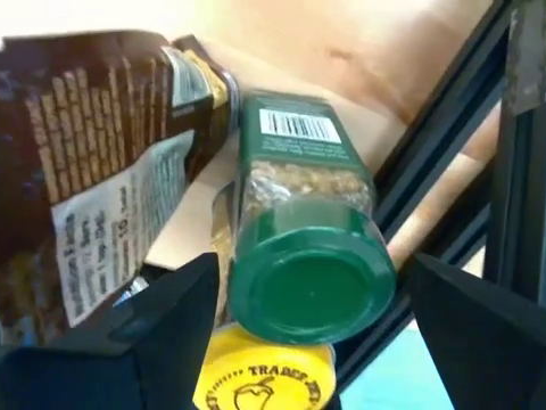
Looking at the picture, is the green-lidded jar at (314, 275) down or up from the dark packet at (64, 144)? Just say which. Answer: Down.
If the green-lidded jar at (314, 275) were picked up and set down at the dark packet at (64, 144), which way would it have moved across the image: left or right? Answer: Left.
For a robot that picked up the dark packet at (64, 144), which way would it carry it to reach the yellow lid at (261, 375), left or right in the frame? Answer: Right.
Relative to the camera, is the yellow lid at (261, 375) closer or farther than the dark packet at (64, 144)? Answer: Farther.
